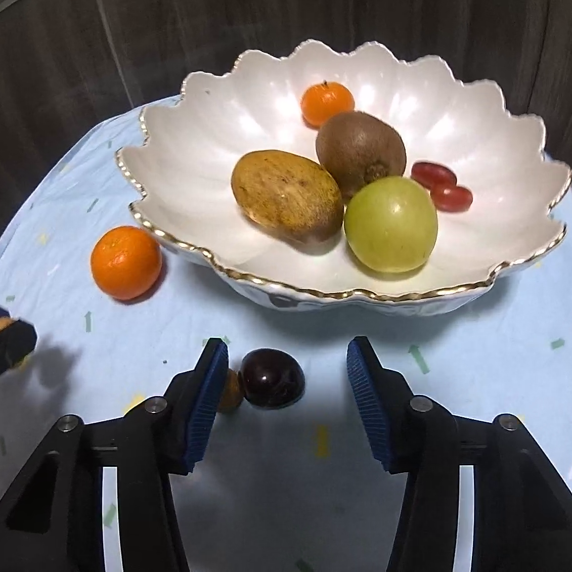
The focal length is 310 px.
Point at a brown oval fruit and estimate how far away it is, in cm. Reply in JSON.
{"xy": [285, 201], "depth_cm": 16.1}
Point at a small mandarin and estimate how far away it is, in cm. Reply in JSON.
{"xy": [326, 102], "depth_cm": 23.5}
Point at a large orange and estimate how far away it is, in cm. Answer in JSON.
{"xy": [126, 263], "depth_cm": 15.5}
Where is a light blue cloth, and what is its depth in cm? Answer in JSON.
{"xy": [510, 345], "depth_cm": 12.9}
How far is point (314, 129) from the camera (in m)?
0.26
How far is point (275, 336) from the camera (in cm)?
15.2
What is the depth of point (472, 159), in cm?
20.1
